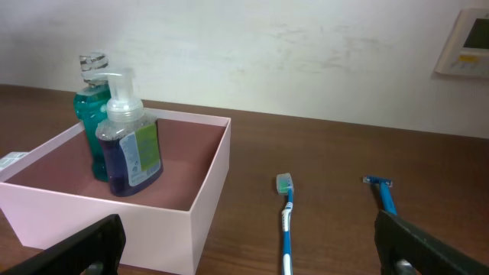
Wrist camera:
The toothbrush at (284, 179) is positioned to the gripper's right.
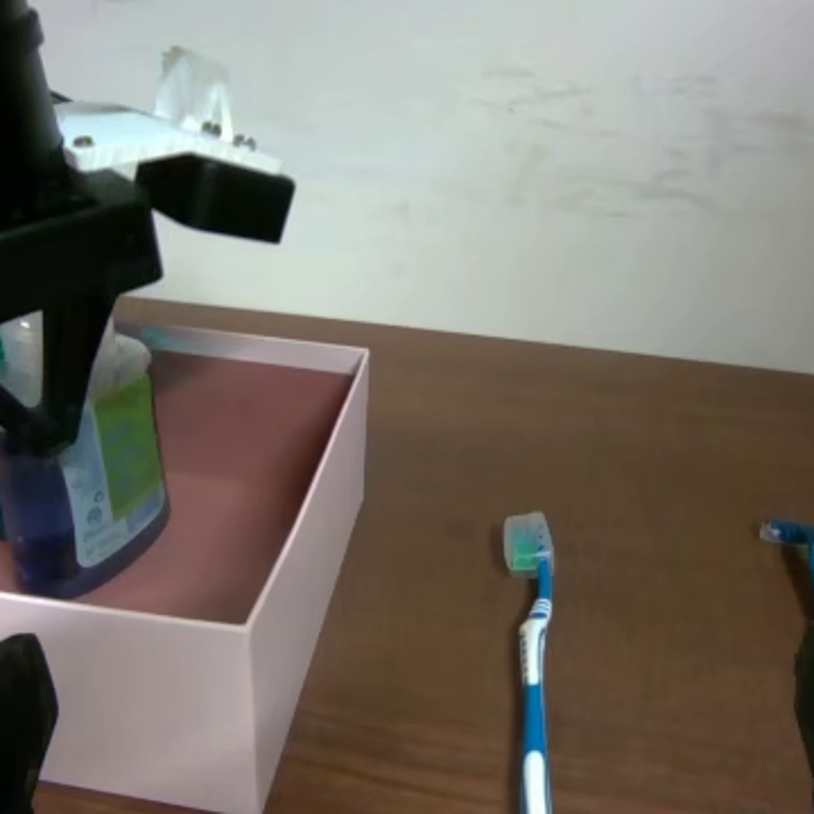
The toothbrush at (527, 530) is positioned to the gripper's right.
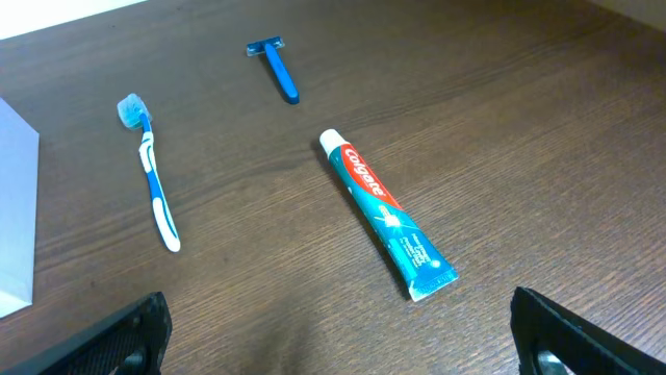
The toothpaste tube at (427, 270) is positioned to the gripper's right.
